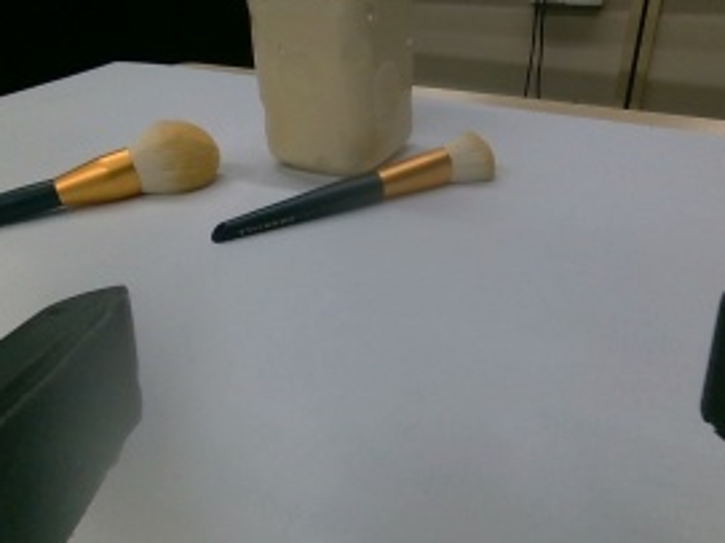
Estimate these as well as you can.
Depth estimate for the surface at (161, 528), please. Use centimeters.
The camera is 16.8 cm from the surface at (161, 528).
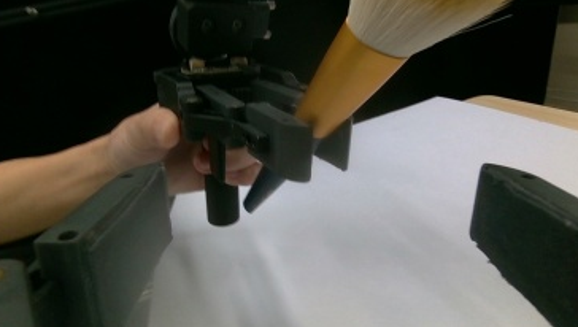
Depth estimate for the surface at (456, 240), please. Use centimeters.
The camera is 28.8 cm from the surface at (456, 240).
